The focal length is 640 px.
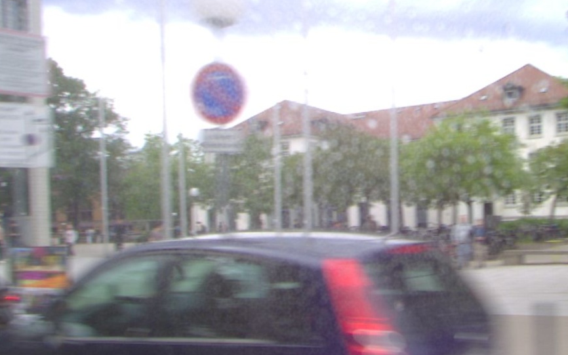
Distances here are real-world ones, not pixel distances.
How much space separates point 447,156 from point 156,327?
23.9 metres

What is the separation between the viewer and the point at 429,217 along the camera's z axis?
168 feet

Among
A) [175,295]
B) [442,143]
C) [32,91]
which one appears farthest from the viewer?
[442,143]

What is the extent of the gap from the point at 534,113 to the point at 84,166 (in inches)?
1966

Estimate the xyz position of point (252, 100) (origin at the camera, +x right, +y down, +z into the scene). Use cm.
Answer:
(-28, -70, 640)

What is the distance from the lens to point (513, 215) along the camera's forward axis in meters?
57.4

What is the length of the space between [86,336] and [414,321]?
6.33 feet

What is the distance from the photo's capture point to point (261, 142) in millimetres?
33842

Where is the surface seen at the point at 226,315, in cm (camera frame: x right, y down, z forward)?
(-30, 71, 349)

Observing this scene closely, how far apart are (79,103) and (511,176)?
60.5 metres

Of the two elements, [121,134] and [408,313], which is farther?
[121,134]

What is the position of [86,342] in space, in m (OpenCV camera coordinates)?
(-1.07, 0.87, 3.66)

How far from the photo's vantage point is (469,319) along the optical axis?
3088 mm

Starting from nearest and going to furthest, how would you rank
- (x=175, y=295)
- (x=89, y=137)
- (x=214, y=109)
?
(x=175, y=295) < (x=214, y=109) < (x=89, y=137)

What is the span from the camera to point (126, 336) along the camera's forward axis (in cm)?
350

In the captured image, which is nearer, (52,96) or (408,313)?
(408,313)

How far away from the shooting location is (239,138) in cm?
641

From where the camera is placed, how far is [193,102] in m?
6.45

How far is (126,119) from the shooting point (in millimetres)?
77451

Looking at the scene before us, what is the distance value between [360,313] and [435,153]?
22.7m

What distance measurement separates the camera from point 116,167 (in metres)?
73.1

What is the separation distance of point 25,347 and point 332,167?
26029mm

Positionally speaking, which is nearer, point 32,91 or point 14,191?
point 32,91
